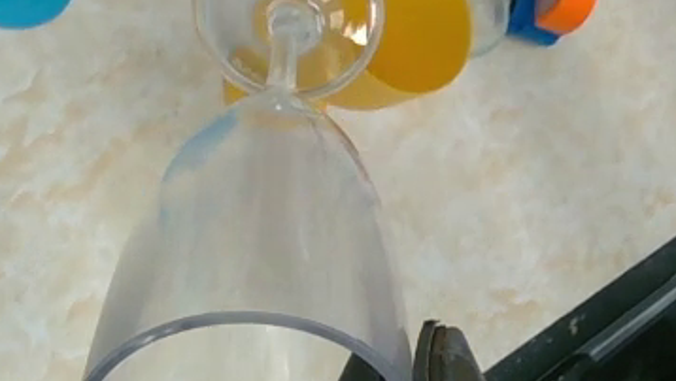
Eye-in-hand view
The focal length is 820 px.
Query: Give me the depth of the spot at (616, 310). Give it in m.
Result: about 0.696 m
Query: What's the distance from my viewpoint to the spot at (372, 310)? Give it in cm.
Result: about 13.1 cm
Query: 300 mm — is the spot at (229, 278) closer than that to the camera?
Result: yep
